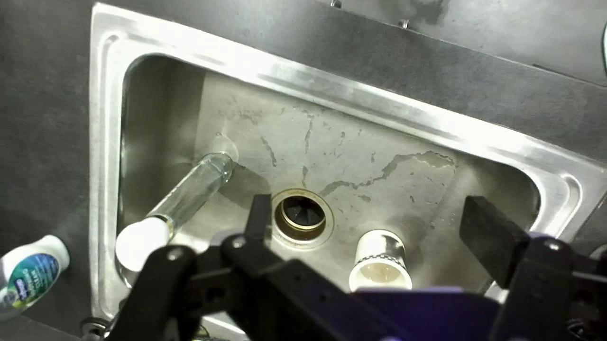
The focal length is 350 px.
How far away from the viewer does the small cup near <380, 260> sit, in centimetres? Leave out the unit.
47.7
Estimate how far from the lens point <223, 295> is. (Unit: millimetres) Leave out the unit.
113
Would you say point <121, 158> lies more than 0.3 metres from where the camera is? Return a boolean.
True
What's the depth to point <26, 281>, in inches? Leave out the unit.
17.9
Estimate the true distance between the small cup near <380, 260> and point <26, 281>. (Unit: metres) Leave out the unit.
0.467
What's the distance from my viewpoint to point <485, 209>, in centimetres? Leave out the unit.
14.1
